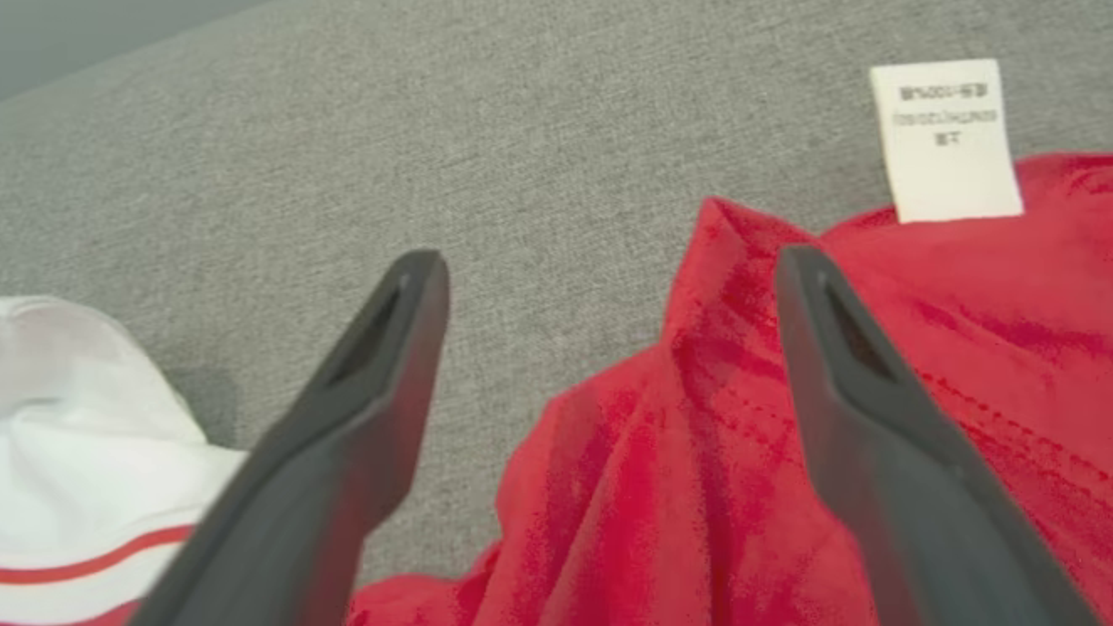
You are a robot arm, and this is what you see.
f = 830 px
Q1. Compared to 1.1 centimeters, is the white care label @ (940, 96) wider?
A1. yes

